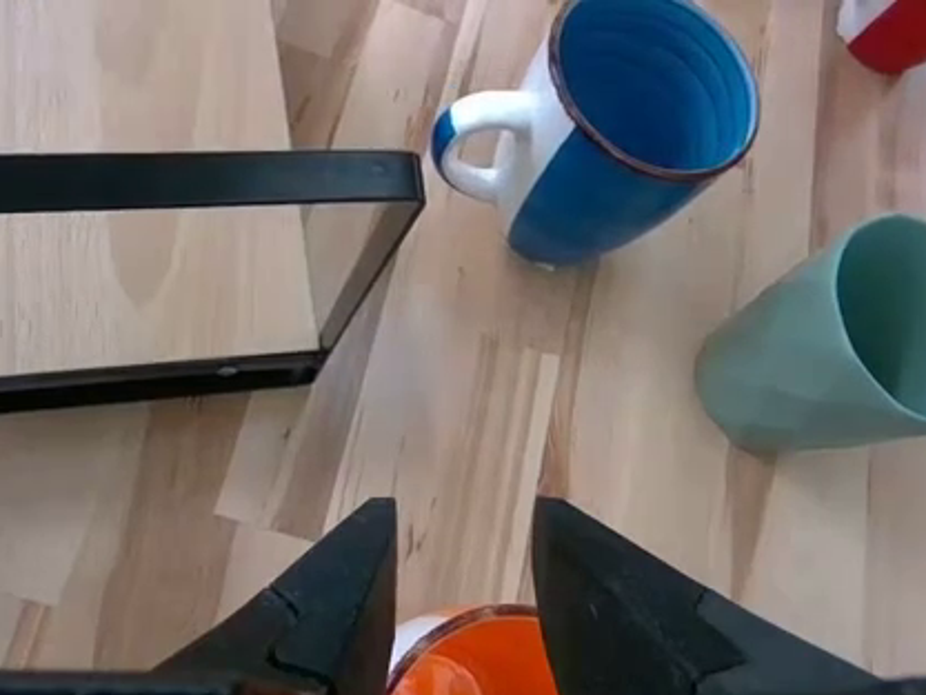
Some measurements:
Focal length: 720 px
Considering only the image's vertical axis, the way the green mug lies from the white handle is down.
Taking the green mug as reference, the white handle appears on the left side in the photo.
